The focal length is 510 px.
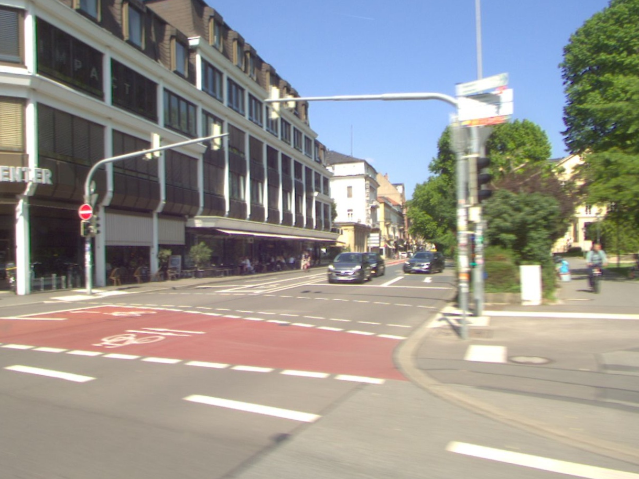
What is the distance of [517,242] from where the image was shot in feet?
55.2

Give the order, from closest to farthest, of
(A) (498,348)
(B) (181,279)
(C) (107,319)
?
1. (A) (498,348)
2. (C) (107,319)
3. (B) (181,279)

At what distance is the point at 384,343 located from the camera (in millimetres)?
9219

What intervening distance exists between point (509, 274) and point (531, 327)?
4.26 meters

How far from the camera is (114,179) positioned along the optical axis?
77.2 ft

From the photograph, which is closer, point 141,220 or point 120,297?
point 120,297

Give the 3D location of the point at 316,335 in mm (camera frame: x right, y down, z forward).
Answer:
(-83, 1778, 9892)

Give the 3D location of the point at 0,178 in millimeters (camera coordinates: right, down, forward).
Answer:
(-11698, -2168, 17730)

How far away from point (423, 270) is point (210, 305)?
22.3m

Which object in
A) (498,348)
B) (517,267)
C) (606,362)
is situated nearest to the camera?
(606,362)

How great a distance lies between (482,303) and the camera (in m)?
12.7

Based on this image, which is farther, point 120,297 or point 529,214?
point 120,297

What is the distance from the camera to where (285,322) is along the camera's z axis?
11513mm

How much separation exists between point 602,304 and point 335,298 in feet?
24.8

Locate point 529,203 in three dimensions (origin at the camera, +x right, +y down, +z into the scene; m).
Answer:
(6.38, -1.06, 16.69)

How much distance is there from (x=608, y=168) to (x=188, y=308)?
23831 millimetres

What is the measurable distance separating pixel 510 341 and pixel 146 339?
646 cm

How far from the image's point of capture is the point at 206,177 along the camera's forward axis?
3347cm

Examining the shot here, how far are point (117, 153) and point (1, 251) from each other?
22.3ft

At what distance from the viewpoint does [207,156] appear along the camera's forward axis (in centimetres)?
3332

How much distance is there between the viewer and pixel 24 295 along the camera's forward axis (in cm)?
1857

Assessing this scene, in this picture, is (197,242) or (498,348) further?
(197,242)

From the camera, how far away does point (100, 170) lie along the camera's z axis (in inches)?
892
